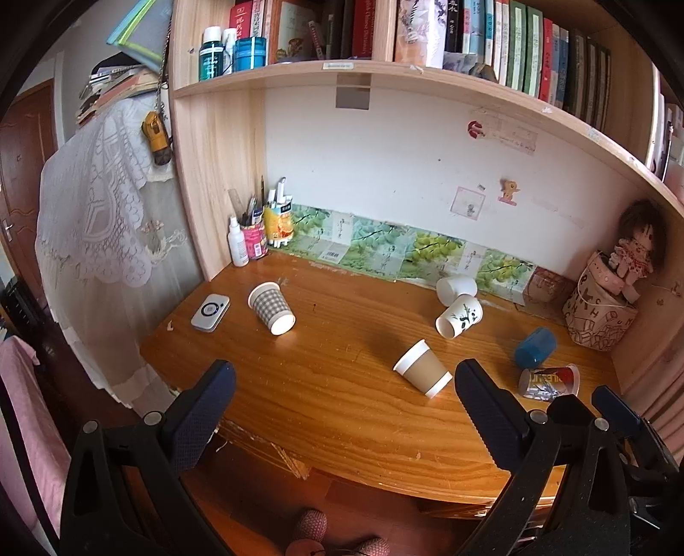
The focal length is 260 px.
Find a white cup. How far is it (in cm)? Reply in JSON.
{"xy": [456, 288], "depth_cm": 54.6}
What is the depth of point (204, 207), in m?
0.515
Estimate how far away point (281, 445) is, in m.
0.330
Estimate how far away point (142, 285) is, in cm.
49.2
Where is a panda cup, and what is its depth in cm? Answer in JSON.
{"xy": [458, 317], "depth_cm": 47.7}
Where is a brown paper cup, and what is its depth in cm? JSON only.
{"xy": [422, 368], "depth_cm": 38.6}
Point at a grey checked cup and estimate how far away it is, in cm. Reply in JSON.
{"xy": [272, 308], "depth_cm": 47.1}
